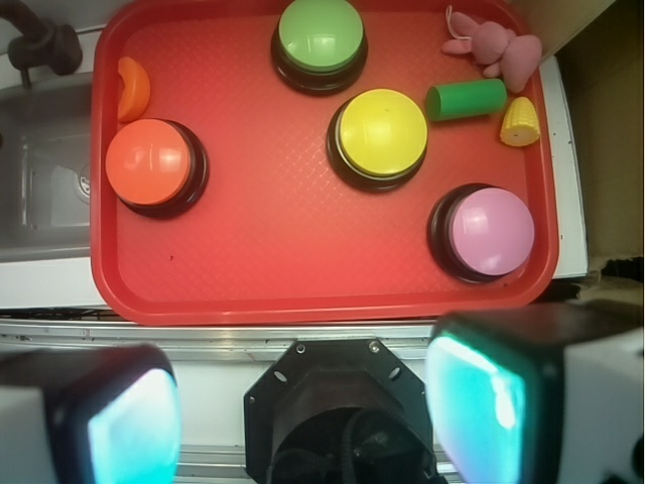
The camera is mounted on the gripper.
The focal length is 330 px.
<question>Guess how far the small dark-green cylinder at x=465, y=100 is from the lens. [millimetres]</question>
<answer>276 millimetres.</answer>
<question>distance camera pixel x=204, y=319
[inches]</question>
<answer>11.6 inches.</answer>
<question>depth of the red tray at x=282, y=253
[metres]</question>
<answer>0.304 metres.</answer>
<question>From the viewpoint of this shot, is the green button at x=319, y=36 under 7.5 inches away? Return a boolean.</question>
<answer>False</answer>
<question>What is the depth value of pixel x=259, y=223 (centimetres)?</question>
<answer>30.5 centimetres.</answer>
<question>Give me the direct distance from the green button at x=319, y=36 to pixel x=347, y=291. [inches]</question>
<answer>8.8 inches.</answer>
